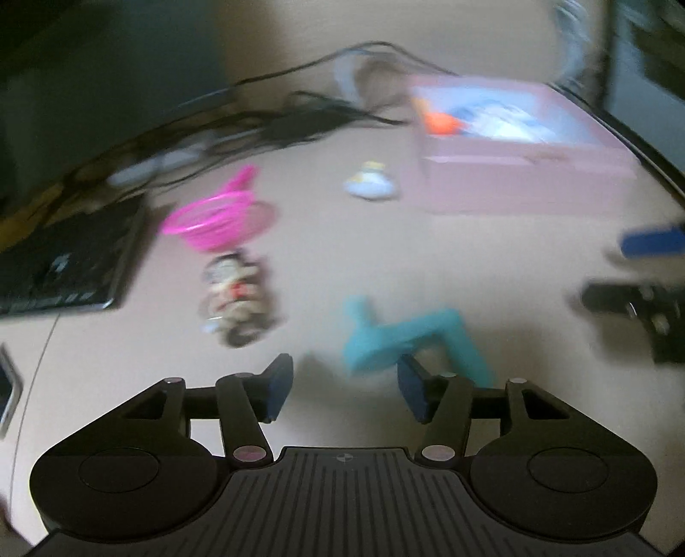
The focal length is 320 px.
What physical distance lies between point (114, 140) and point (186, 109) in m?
0.107

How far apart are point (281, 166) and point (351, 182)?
105 mm

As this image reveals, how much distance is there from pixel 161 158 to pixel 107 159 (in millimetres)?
140

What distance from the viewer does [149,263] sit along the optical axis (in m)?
0.263

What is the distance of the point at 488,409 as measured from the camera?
0.289ft

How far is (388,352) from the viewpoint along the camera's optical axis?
16.4 centimetres

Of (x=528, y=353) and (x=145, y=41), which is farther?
(x=145, y=41)

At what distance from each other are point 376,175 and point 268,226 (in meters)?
0.102

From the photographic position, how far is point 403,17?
1.028ft

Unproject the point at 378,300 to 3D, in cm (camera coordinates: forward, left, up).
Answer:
(20.1, -2.2, -1.1)

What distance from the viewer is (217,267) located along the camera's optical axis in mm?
199

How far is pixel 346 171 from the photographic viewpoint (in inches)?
12.10

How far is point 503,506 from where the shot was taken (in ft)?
0.136

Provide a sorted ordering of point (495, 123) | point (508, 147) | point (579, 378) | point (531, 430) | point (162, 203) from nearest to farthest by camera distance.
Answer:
1. point (531, 430)
2. point (579, 378)
3. point (508, 147)
4. point (495, 123)
5. point (162, 203)

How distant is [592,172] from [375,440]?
0.252m

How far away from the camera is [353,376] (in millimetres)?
170

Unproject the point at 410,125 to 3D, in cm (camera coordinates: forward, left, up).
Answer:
(36.5, -8.5, 20.0)

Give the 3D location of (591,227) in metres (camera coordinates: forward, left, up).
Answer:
(0.215, -0.216, 0.049)

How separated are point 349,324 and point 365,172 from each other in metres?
0.143

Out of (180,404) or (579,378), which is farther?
(579,378)

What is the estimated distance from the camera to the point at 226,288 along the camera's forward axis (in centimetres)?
19.0

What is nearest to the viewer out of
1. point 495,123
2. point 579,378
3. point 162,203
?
point 579,378

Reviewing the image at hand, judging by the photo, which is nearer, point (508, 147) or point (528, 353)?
point (528, 353)
